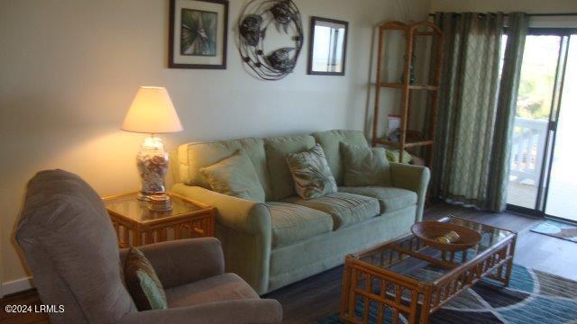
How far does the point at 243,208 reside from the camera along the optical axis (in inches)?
114

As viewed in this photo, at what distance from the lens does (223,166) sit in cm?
333

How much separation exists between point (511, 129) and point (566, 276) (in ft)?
5.97

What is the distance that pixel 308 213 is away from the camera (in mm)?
3320

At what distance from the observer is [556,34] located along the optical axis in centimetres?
494

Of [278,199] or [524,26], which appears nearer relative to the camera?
[278,199]

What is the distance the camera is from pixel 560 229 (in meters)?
4.89

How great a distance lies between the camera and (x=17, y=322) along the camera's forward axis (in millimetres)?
2686

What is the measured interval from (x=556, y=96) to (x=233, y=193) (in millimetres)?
3558

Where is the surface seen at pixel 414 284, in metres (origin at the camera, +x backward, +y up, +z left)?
(-2.50, -0.60, -0.61)

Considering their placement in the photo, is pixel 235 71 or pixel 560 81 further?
pixel 560 81

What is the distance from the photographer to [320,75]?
457 centimetres

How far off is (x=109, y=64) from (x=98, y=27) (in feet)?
0.73

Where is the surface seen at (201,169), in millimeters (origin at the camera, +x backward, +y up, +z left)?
(-3342, -50, 568)

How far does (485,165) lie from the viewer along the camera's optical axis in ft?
17.6

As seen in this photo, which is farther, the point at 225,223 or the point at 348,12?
the point at 348,12

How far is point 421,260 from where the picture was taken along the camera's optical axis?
310 centimetres

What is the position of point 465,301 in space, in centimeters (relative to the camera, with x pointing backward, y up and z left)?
(-322, -88, -112)

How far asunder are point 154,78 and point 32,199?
6.23 ft

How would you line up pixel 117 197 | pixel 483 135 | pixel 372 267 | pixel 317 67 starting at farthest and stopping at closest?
pixel 483 135, pixel 317 67, pixel 117 197, pixel 372 267

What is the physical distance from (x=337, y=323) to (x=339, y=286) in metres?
0.52

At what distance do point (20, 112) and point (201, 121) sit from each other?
1.23 metres

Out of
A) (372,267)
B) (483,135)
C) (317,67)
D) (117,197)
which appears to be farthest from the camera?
(483,135)
